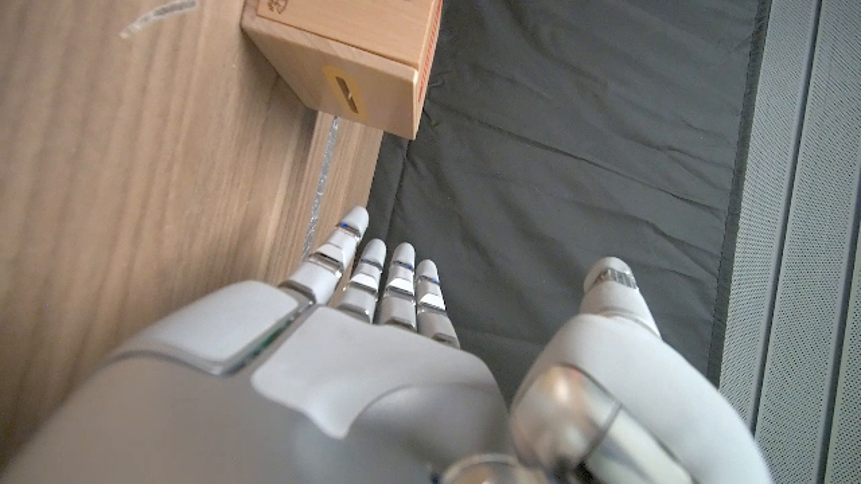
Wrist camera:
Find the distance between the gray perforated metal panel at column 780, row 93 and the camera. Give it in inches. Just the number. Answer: 52.6
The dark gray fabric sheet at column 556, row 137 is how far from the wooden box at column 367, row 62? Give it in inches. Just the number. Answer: 23.4
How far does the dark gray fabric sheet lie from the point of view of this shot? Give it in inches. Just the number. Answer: 25.5
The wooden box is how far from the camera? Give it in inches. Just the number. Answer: 6.0
